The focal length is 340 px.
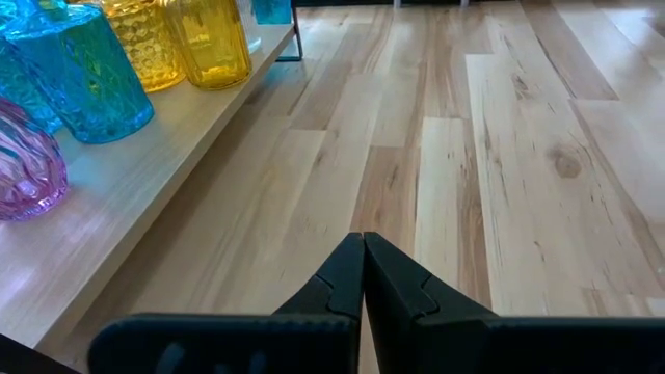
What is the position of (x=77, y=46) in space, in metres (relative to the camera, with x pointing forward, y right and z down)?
(0.225, -0.174, -0.097)

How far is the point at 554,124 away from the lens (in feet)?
0.967

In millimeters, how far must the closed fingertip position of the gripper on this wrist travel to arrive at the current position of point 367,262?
25

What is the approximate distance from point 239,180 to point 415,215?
0.477ft

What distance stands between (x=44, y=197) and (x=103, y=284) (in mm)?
75

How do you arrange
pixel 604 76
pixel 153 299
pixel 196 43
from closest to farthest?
pixel 153 299, pixel 196 43, pixel 604 76

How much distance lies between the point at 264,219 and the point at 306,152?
81 mm

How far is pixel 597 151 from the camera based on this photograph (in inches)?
10.41

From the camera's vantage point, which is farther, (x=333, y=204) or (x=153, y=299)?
(x=333, y=204)

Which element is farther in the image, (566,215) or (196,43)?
(196,43)

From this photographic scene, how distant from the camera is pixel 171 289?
0.694 feet

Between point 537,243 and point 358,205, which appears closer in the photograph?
point 537,243

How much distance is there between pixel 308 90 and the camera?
1.248ft

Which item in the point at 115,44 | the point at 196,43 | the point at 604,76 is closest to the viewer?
the point at 115,44

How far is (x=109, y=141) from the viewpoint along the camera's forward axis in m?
0.260

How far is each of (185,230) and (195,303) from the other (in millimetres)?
64

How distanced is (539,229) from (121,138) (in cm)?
31.2

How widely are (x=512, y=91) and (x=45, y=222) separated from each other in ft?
1.310

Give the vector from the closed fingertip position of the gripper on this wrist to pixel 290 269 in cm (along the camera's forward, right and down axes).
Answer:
(10.5, -3.8, 3.1)

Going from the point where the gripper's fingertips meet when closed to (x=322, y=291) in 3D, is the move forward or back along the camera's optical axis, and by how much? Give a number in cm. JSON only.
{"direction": "back", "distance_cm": 4.3}

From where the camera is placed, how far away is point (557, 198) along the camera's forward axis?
0.234 metres

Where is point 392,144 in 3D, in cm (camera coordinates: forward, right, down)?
(29.5, 5.0, -4.0)

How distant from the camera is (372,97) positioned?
0.357m

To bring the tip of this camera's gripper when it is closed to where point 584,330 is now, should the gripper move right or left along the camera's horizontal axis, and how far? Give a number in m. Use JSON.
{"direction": "right", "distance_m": 0.016}

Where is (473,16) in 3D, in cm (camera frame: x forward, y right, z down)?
(49.8, 20.6, -26.0)

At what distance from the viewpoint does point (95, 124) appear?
0.250 meters

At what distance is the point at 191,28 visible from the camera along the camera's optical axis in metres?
0.276
